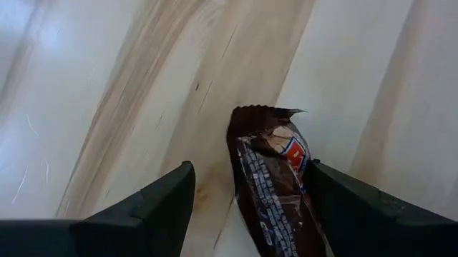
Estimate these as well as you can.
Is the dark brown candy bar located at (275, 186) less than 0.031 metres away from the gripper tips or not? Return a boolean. True
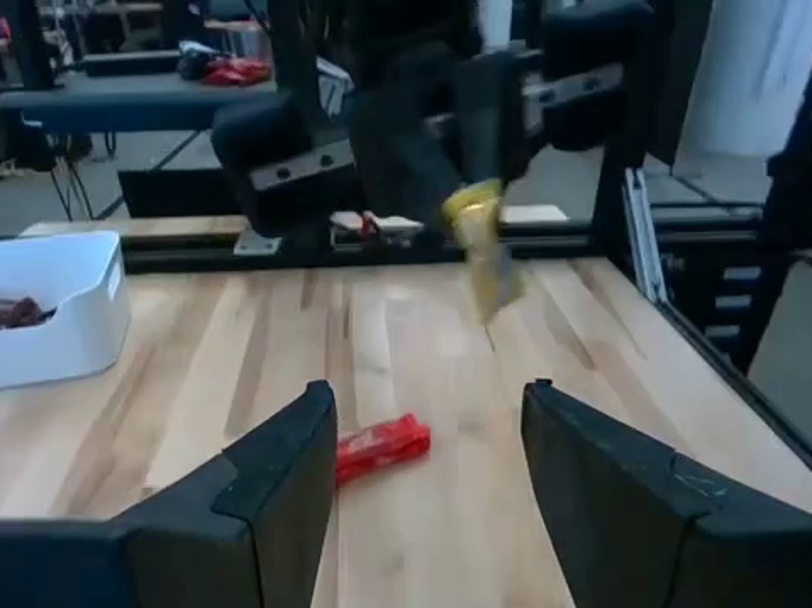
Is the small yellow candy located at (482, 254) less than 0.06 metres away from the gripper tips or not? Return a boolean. False
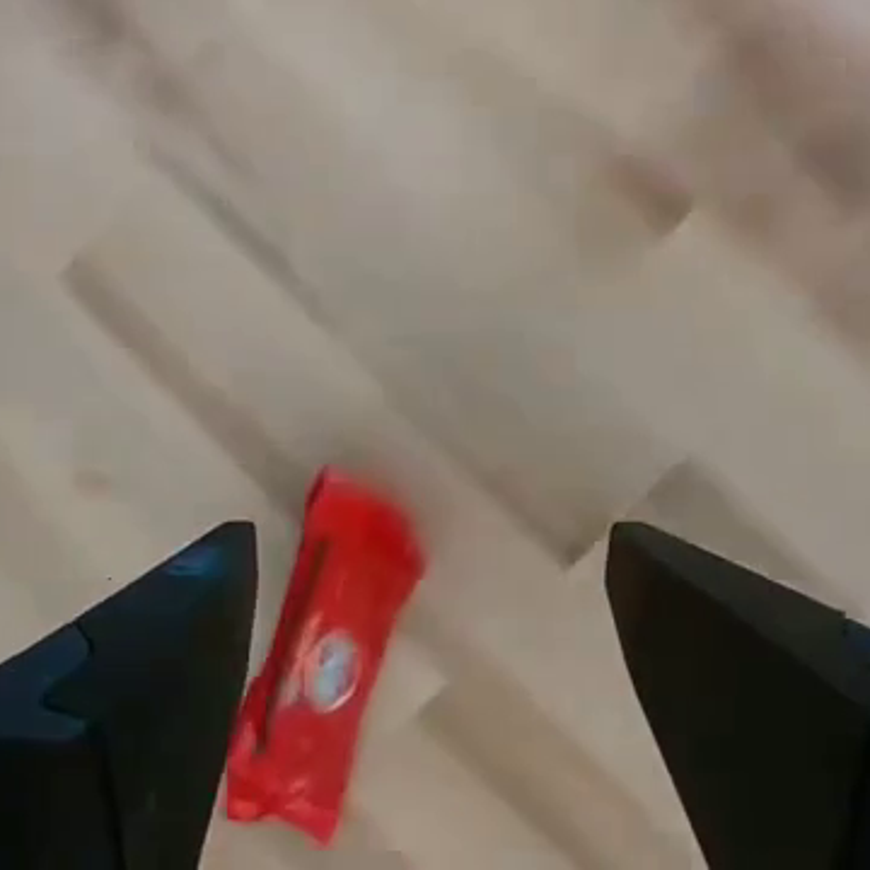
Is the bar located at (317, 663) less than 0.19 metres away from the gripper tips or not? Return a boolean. True
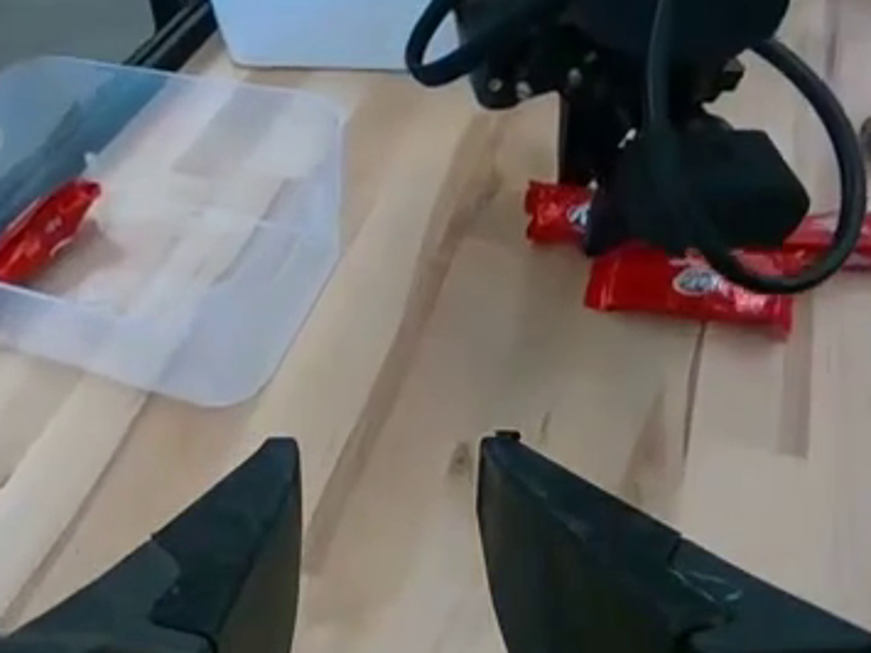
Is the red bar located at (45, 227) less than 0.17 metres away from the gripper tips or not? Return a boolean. False
